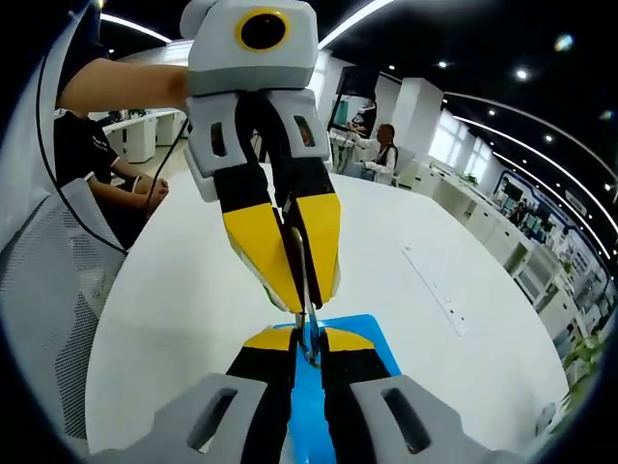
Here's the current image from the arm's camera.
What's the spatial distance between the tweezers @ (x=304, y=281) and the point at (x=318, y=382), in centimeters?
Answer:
17.4 centimeters
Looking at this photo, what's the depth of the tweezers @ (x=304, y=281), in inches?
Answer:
3.3 inches
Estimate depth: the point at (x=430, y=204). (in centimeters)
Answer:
89.8 centimeters
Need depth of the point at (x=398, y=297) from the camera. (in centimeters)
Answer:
33.0 centimeters
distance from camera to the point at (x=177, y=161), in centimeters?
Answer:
243.4 centimeters
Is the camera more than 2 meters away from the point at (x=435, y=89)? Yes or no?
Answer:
yes
